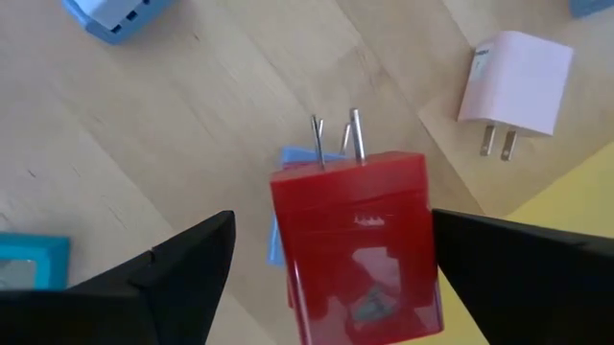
> hey, quick one: if someone slid the pink plug @ (518, 81) over to the red plug block @ (355, 240), would it be getting closer to the camera or farther from it?
closer
> Which direction in the image should the pink plug @ (518, 81) move to be in line with the gripper? Say right or left.
left
> Which horizontal direction in the frame leads the red plug block @ (355, 240) to the pink plug @ (518, 81)?
right
